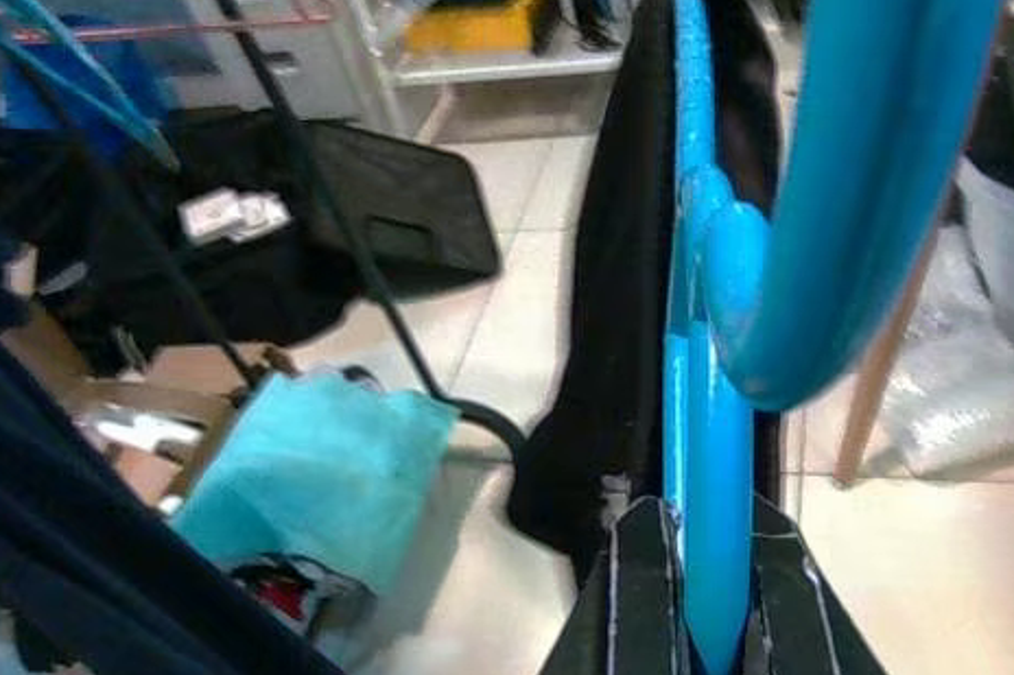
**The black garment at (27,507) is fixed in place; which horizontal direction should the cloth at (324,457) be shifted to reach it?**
left

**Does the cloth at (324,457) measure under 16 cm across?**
no

